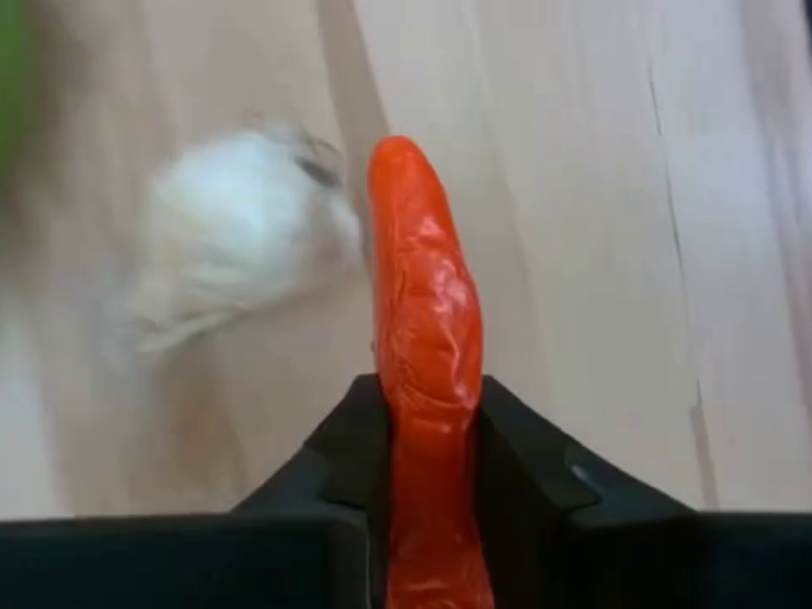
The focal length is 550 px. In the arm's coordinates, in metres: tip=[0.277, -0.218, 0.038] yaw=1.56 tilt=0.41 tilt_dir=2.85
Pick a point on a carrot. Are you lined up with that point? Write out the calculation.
Carrot: pixel (425, 356)
Spot straight below the gripper: (427, 405)
Error right in the picture ~ -0.005 m
Error up in the picture ~ 0.011 m
Picture right, in the arm's axes = (cos(yaw), sin(yaw)) = (cos(1.56), sin(1.56)) = (0.011, 1.000)
Picture up, in the arm's axes = (-sin(yaw), cos(yaw)) = (-1.000, 0.011)
Move = error right * picture right + error up * picture up = -0.005 * (0.011, 1.000) + 0.011 * (-1.000, 0.011) = (-0.011, -0.005) m
Target = tip + move = (0.277, -0.218) + (-0.011, -0.005) = (0.266, -0.223) m
Distance to move = sqrt((-0.011)**2 + (-0.005)**2) = 0.012 m
Lined up (within 0.02 m)? 0.012 < 0.02, so yes
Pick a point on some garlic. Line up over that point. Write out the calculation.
Garlic: pixel (237, 237)
Spot straight below the gripper: (427, 405)
Error right in the picture ~ -0.037 m
Error up in the picture ~ 0.033 m
Picture right, in the arm's axes = (cos(yaw), sin(yaw)) = (cos(1.56), sin(1.56)) = (0.011, 1.000)
Picture up, in the arm's axes = (-sin(yaw), cos(yaw)) = (-1.000, 0.011)
Move = error right * picture right + error up * picture up = -0.037 * (0.011, 1.000) + 0.033 * (-1.000, 0.011) = (-0.033, -0.037) m
Target = tip + move = (0.277, -0.218) + (-0.033, -0.037) = (0.244, -0.255) m
Distance to move = sqrt((-0.033)**2 + (-0.037)**2) = 0.050 m
Lined up before the move (within 0.02 m)? 0.050 >= 0.02, so no
